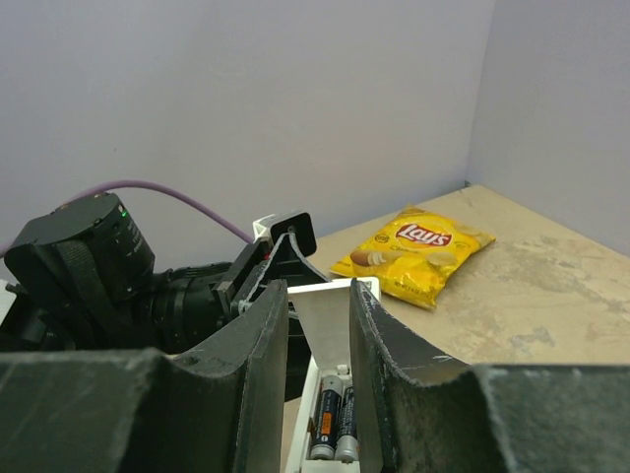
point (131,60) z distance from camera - 47.8 centimetres
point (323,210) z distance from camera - 71.9 centimetres
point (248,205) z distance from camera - 64.5 centimetres
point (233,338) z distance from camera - 8.9 centimetres
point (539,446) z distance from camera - 2.9 centimetres
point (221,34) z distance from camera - 50.9 centimetres
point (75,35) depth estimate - 44.2 centimetres
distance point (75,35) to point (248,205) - 31.4 centimetres
